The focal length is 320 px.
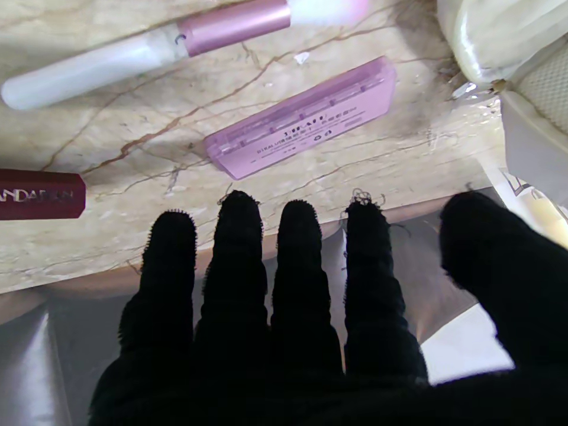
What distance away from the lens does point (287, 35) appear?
0.479ft

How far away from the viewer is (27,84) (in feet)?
0.386

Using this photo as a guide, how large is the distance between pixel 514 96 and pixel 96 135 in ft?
0.825

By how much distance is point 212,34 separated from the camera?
0.398 ft

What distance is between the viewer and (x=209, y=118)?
0.592 feet

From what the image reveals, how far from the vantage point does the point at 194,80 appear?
15.2 cm

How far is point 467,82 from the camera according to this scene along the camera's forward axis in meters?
0.234

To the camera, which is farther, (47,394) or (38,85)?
(47,394)

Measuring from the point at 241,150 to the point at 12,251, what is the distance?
0.191 meters

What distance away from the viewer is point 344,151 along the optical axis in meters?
0.291

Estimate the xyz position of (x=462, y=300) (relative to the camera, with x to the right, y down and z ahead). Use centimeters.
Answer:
(32.6, 15.9, 58.8)

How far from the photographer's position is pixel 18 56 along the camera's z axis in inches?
4.37

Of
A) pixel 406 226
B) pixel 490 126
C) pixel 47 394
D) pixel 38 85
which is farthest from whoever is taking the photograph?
pixel 406 226

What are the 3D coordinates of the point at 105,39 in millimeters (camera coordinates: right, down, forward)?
(-65, -63, 117)

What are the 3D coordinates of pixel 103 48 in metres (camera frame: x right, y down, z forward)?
(-0.067, -0.061, 0.118)

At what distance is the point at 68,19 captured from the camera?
0.106 meters

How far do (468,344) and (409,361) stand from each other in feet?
1.769

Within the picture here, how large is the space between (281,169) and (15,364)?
0.294m

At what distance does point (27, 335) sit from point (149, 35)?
0.320 m

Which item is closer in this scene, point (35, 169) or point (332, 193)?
point (35, 169)

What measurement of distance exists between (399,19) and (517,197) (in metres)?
0.958

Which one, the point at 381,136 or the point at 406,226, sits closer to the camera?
the point at 381,136

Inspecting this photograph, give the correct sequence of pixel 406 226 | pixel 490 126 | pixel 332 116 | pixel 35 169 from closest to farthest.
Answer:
pixel 35 169 → pixel 332 116 → pixel 490 126 → pixel 406 226
